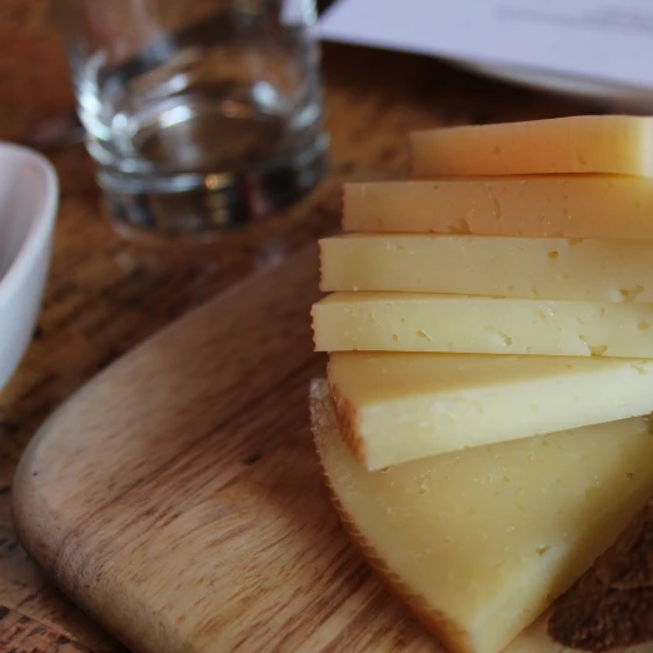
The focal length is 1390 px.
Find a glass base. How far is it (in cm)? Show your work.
Pixel: (212, 195)
Edge pixels: (111, 210), (322, 178)
Apparent size = √((322 - 111)² + (210 - 178)²) = 213 px
True size ≈ 5.7 cm
Distance from the camera = focal length · true size / apparent size = 1390 · 5.7 / 213 = 37.2 cm
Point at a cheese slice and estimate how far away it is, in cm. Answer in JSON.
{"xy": [586, 330], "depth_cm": 26.1}
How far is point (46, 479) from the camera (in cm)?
27.6
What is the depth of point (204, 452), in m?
0.284
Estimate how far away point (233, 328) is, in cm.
31.8
